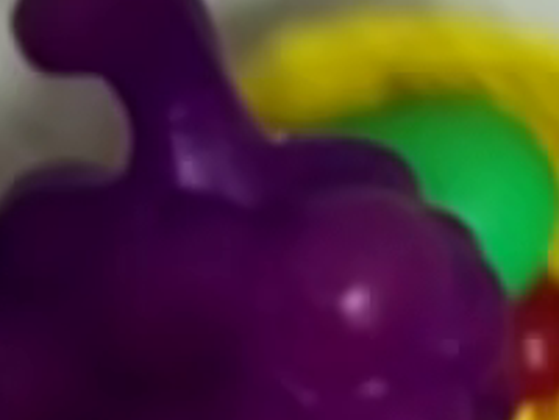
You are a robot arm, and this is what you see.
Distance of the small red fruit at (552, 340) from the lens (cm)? Somewhere near 31 cm.
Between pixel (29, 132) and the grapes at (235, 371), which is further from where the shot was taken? The farther one is pixel (29, 132).
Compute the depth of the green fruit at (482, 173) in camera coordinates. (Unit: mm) The green fruit at (482, 173) sits about 279 mm away.
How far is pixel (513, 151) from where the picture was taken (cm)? Roughly 28 cm.
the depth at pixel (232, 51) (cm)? Close to 32 cm.
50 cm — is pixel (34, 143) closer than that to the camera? yes
